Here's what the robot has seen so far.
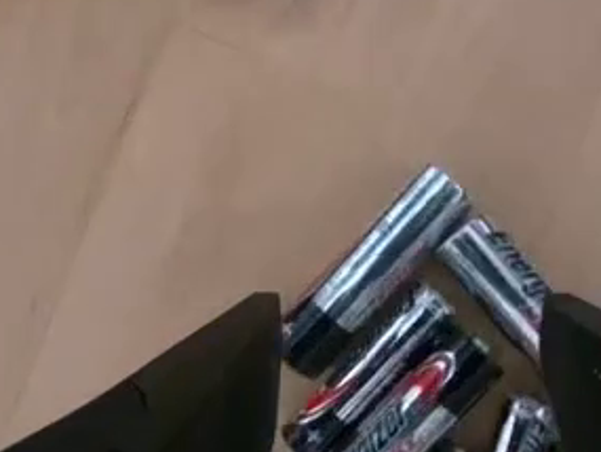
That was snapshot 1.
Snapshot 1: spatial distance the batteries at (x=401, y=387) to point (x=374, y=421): 0.9 cm
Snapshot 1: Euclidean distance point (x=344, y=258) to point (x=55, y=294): 7.0 cm
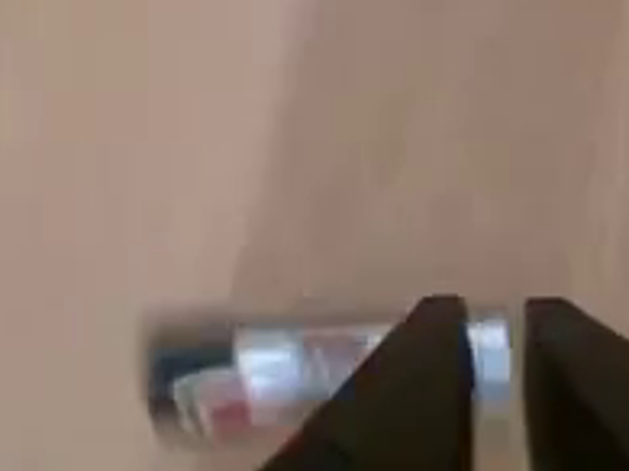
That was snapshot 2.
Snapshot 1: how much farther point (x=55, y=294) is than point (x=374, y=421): 2.4 cm
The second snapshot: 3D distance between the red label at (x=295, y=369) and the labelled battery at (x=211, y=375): 1.2 cm
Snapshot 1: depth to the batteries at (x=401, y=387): 14.0 cm
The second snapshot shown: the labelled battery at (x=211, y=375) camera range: 15.8 cm
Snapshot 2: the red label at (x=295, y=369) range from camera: 15.7 cm
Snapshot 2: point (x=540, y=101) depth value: 16.0 cm
